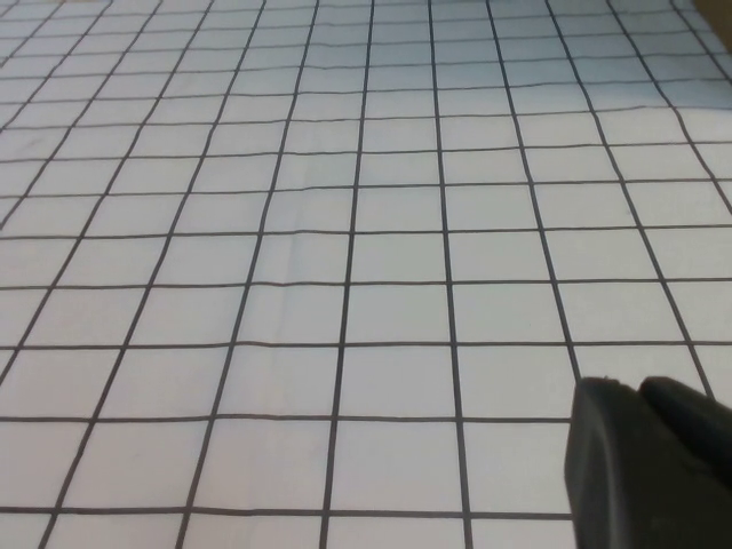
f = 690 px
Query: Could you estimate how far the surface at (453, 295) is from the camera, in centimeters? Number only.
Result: 30.5
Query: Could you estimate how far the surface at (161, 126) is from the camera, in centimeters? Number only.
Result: 43.0
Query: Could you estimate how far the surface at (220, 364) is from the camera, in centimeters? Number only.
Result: 28.2
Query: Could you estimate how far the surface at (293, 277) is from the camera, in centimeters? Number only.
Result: 31.9
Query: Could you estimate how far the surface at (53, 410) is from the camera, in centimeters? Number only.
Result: 27.2
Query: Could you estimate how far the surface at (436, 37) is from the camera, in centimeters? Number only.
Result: 50.7
